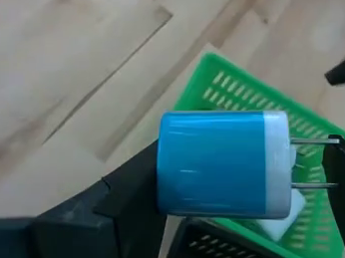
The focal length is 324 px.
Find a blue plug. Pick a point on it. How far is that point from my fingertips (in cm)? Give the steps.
Where the fingertips would meet: pixel (249, 150), depth ≈ 11.0 cm
Blue plug: pixel (227, 163), depth ≈ 8.1 cm
Ahead = object depth - fingertip depth = 8.1 - 11.0 = -2.9 cm
Right of the fingertips ≈ -0.8 cm
Down from the fingertips ≈ -0.2 cm
Total distance = sqrt(ahead^2 + right^2 + down^2) = sqrt((-2.9)^2 + (-0.8)^2 + (-0.2)^2) = 3.0 cm
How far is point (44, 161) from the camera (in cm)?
23.3
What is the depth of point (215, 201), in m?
0.080
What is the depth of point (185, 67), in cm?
30.7
